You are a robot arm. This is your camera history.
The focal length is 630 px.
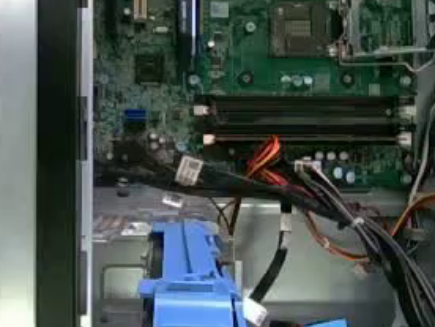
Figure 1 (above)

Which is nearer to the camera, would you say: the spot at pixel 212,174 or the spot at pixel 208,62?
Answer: the spot at pixel 212,174
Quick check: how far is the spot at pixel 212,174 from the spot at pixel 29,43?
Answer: around 18.4 cm
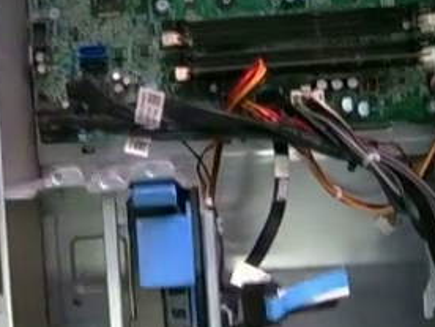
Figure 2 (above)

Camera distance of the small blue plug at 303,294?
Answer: around 20.1 cm
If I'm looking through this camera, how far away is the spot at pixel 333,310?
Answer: around 40.3 cm
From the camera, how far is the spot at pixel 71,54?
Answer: around 37.2 cm
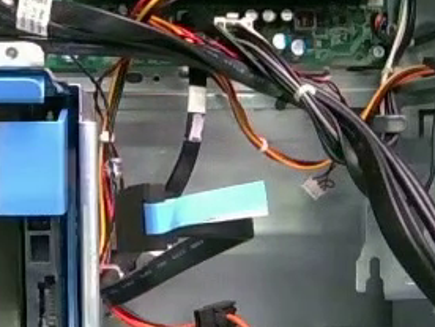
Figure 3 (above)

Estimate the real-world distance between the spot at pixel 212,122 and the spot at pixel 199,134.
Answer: around 6.6 cm
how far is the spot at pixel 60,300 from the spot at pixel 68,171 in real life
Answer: around 3.7 cm
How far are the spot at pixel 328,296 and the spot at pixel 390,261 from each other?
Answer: around 6.7 cm
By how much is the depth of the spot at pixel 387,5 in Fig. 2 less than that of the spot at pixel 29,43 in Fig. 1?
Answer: 8.5 cm
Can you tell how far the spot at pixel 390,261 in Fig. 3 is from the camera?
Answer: around 28.9 cm
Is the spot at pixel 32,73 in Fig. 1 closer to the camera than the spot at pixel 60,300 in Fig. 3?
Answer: no
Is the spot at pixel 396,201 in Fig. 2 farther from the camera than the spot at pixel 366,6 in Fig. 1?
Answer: no
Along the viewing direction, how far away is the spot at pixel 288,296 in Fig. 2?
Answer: around 19.8 cm
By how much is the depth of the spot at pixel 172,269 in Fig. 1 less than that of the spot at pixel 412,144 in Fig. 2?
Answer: 22.6 cm
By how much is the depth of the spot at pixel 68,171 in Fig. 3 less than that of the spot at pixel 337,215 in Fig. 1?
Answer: 23.7 cm
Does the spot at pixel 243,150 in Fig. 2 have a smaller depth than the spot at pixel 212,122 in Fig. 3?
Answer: no
